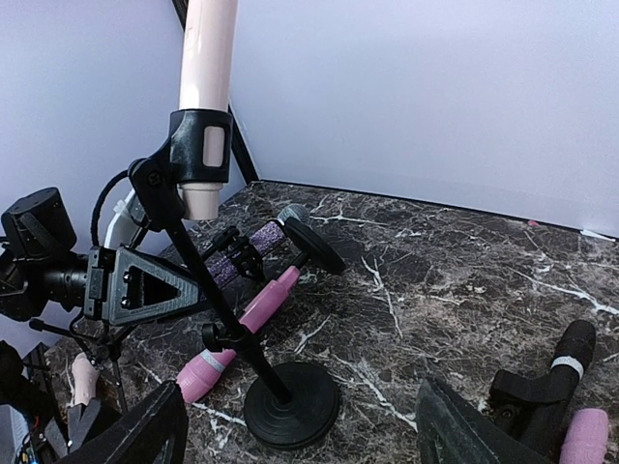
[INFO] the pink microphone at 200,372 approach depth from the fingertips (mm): 202
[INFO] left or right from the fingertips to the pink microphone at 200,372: left
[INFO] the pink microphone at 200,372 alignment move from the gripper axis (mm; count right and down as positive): [-127, 232]
